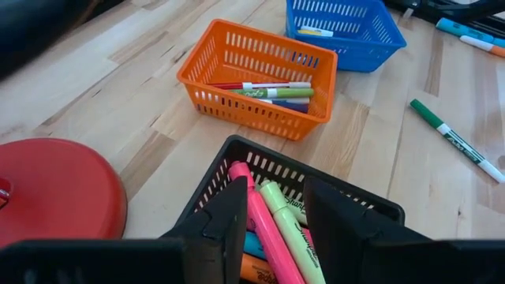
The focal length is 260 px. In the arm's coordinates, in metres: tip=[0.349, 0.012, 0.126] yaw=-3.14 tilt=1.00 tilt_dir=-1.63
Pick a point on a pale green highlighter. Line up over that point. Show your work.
Pale green highlighter: pixel (296, 233)
Going straight down, the gripper lands at: (252, 256)
Gap right in the image ~ 0.032 m
Gap up in the image ~ 0.013 m
Image right, in the arm's axes = (cos(yaw), sin(yaw)) = (cos(-3.14), sin(-3.14)) = (-1.000, -0.002)
Image up, in the arm's axes = (-sin(yaw), cos(yaw)) = (0.002, -1.000)
Move = gap right * image right + gap up * image up = 0.032 * (-1.000, -0.002) + 0.013 * (0.002, -1.000) = (-0.032, -0.013) m
Target = tip + move = (0.349, 0.012) + (-0.032, -0.013) = (0.317, -0.001) m
Length of the move = sqrt((-0.032)**2 + (-0.013)**2) = 0.035 m
Lined up already (within 0.02 m)? 0.035 >= 0.02, so no
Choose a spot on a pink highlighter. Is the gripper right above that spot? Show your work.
Pink highlighter: pixel (268, 229)
Going straight down, the gripper lands at: (252, 256)
Gap right in the image ~ 0.011 m
Gap up in the image ~ 0.016 m
Image right, in the arm's axes = (cos(yaw), sin(yaw)) = (cos(-3.14), sin(-3.14)) = (-1.000, -0.002)
Image up, in the arm's axes = (-sin(yaw), cos(yaw)) = (0.002, -1.000)
Move = gap right * image right + gap up * image up = 0.011 * (-1.000, -0.002) + 0.016 * (0.002, -1.000) = (-0.011, -0.016) m
Target = tip + move = (0.349, 0.012) + (-0.011, -0.016) = (0.338, -0.004) m
Length of the move = sqrt((-0.011)**2 + (-0.016)**2) = 0.019 m
Lined up (within 0.02 m)? 0.019 < 0.02, so yes
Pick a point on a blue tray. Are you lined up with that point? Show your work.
Blue tray: pixel (347, 31)
Going straight down, the gripper lands at: (252, 256)
Gap right in the image ~ 0.154 m
Gap up in the image ~ 0.349 m
Image right, in the arm's axes = (cos(yaw), sin(yaw)) = (cos(-3.14), sin(-3.14)) = (-1.000, -0.002)
Image up, in the arm's axes = (-sin(yaw), cos(yaw)) = (0.002, -1.000)
Move = gap right * image right + gap up * image up = 0.154 * (-1.000, -0.002) + 0.349 * (0.002, -1.000) = (-0.153, -0.349) m
Target = tip + move = (0.349, 0.012) + (-0.153, -0.349) = (0.196, -0.337) m
Length of the move = sqrt((-0.153)**2 + (-0.349)**2) = 0.381 m
Lined up (within 0.02 m)? 0.381 >= 0.02, so no
